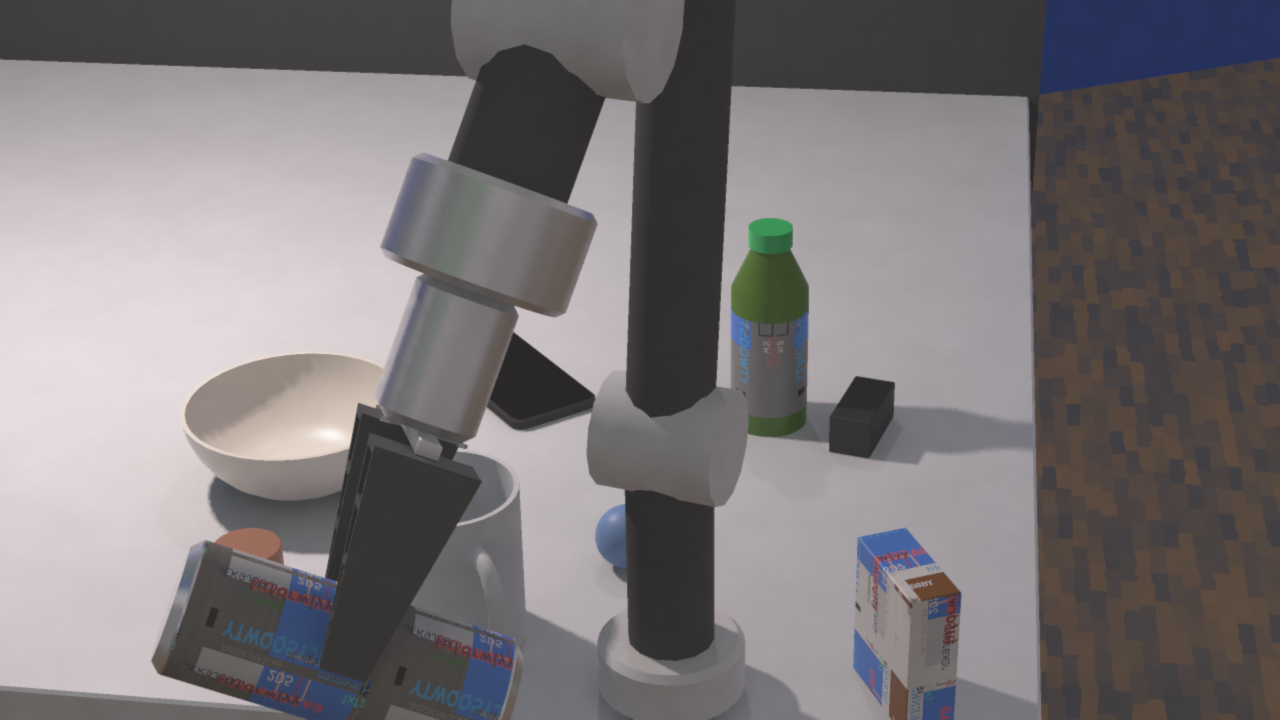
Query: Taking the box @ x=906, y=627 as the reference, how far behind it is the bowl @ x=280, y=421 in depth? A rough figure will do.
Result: 0.3 meters
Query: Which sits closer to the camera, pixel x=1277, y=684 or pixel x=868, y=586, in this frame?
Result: pixel x=868, y=586
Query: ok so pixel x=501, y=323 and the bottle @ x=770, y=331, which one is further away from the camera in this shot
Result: the bottle @ x=770, y=331
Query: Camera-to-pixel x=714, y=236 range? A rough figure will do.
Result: 1.1 meters
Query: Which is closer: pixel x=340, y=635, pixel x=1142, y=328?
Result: pixel x=340, y=635
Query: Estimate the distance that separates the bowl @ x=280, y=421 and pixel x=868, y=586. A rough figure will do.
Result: 0.5 meters
